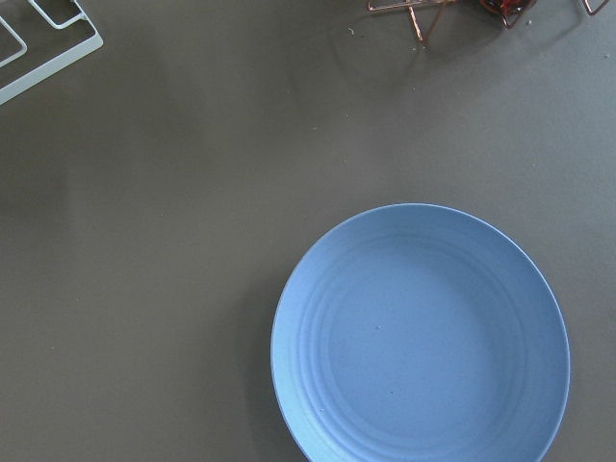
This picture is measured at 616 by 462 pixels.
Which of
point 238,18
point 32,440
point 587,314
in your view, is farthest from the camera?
point 238,18

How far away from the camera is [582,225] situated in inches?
15.37

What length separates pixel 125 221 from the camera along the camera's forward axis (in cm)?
36.5

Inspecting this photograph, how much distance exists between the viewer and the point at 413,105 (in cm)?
40.6

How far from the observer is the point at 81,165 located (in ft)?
1.226

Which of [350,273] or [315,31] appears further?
[315,31]

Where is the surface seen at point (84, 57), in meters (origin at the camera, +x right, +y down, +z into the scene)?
(-0.199, -0.156, 0.396)

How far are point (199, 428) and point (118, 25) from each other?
354 mm

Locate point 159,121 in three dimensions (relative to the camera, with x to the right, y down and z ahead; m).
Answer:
(-0.129, -0.097, 0.387)

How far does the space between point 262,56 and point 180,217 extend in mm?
165

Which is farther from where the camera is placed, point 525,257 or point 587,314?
point 587,314

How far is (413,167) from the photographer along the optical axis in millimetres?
393

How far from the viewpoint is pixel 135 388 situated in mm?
338

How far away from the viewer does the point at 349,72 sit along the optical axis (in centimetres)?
40.9

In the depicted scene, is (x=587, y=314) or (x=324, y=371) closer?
(x=324, y=371)

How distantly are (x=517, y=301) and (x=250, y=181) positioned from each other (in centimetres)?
23.7

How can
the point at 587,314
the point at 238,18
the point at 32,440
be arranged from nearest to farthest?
1. the point at 32,440
2. the point at 587,314
3. the point at 238,18

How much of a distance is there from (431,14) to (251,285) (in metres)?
0.307

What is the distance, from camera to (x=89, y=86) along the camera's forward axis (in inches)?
15.34

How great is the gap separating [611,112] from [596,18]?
0.333 ft

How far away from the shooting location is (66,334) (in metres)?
0.343

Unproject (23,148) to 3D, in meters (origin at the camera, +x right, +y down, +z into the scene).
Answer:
(-0.238, -0.071, 0.373)

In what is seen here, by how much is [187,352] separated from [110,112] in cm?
21.5
